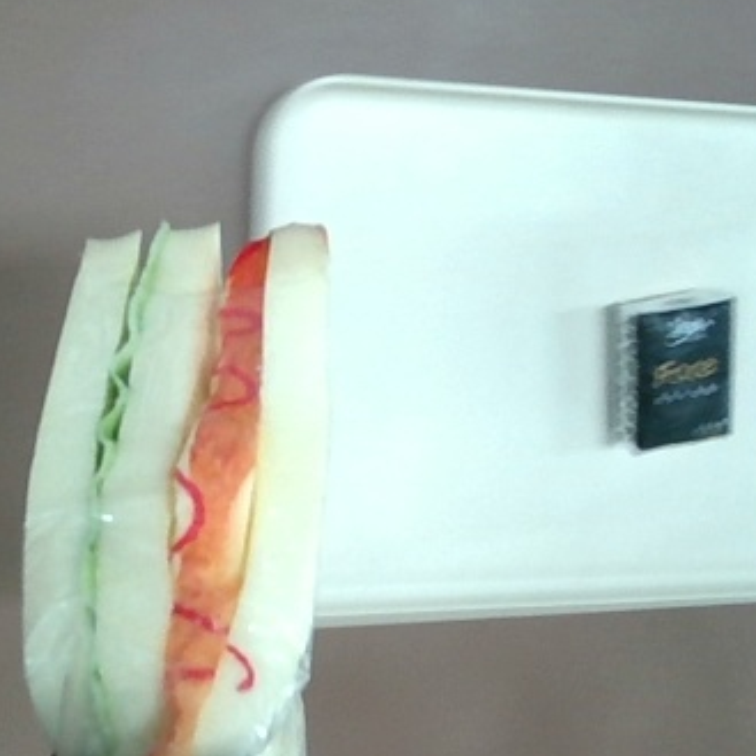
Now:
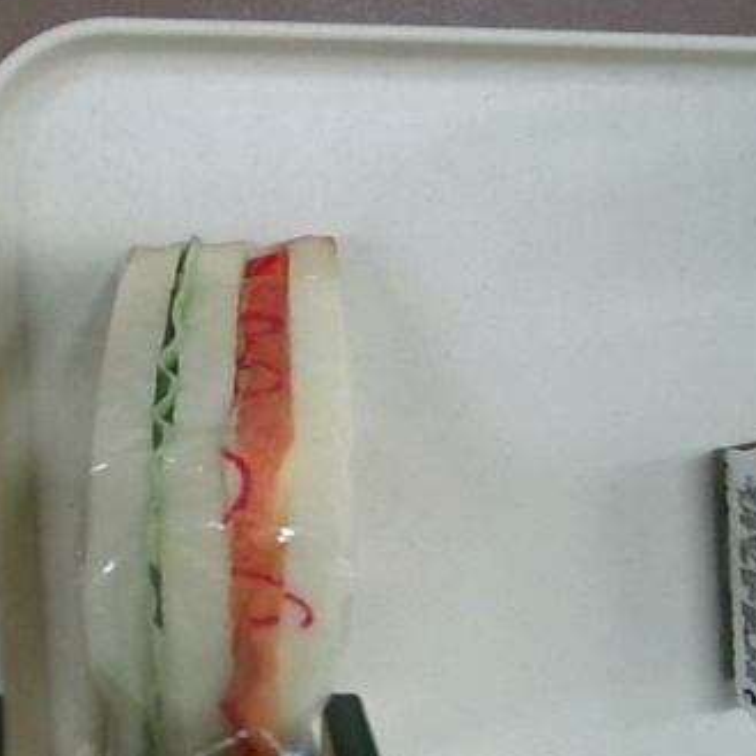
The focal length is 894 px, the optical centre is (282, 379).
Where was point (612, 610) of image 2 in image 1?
[557, 385]
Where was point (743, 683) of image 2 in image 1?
[624, 422]
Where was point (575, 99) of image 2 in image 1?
[552, 122]
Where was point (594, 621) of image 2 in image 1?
[548, 391]
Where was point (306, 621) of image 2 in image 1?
moved
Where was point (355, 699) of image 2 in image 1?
on the gripper
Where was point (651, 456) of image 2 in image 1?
[580, 305]
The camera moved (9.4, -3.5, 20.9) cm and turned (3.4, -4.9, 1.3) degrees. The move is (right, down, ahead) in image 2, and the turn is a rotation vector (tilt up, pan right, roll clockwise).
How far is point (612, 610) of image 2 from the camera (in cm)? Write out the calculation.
Match in image 1: (557, 385)
Lens distortion: small
Without the rotation = (557, 385) rotated by (-3.4, 4.9, -1.3) degrees = (645, 432)
Shift in y = 432 - 610 = -178 px
Pixels from centre = 432 - 379 = 53 px
Depth = (focal length * move down - pixels from centre * move ahead) / shift = (894 * (-3.5) - 53 * 20.9) / (-178) = (-3129 - 1107.7) / (-178) = -4236.7 / (-178) = 23.8 cm
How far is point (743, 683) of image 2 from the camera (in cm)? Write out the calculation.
Match in image 1: (624, 422)
Lens distortion: small
Without the rotation = (624, 422) rotated by (-3.4, 4.9, -1.3) degrees = (718, 469)
Shift in y = 469 - 683 = -214 px
Pixels from centre = 469 - 379 = 90 px
Depth = (focal length * move down - pixels from centre * move ahead) / shift = (894 * (-3.5) - 90 * 20.9) / (-214) = (-3129 - 1881) / (-214) = -5010 / (-214) = 23.4 cm
